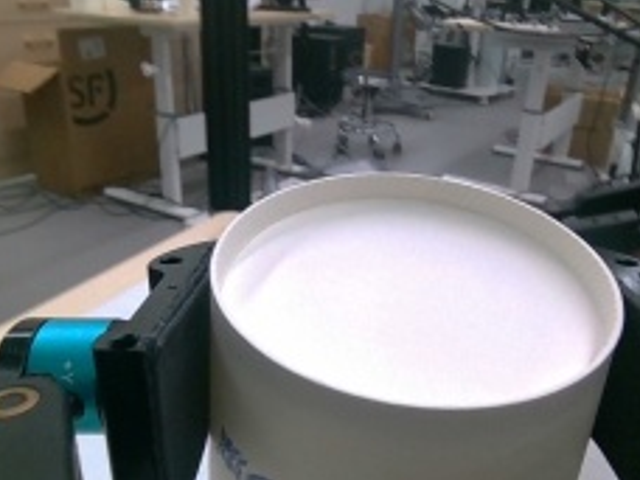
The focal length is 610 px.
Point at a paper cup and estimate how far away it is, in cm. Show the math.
Position in the image: (416, 307)
Endpoints: (214, 393), (595, 403)
Apparent size = √((595 - 214)² + (403 - 393)²) = 381 px
Real size ≈ 5.1 cm
Distance from the camera = focal length · real size / apparent size = 610 · 5.1 / 381 = 8.2 cm
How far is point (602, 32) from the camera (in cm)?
145.7
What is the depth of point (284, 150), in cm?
287.5
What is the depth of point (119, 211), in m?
2.393
